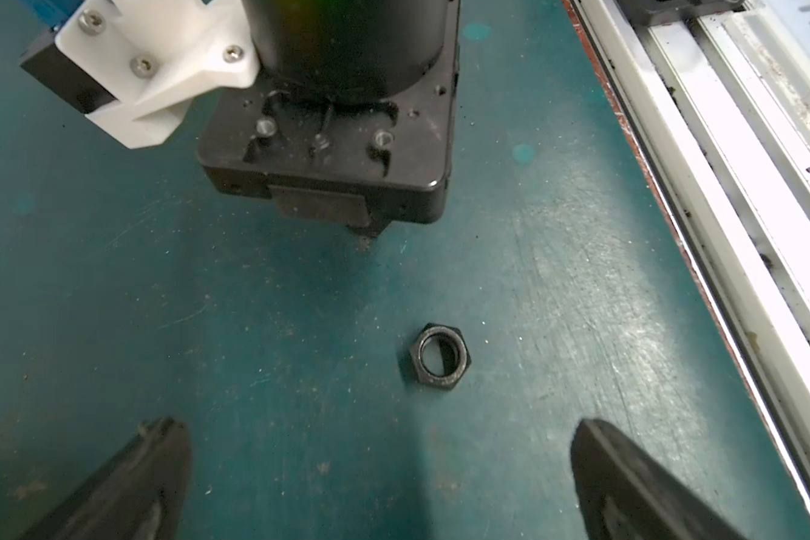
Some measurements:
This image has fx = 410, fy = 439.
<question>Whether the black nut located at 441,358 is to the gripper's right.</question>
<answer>yes</answer>
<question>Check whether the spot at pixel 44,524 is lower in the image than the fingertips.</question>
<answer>yes</answer>
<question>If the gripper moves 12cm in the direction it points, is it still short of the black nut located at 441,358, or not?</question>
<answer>no</answer>
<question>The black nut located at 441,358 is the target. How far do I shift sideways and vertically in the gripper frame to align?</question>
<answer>right: 2.7cm; down: 4.7cm</answer>
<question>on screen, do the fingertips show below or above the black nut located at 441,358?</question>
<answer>below</answer>
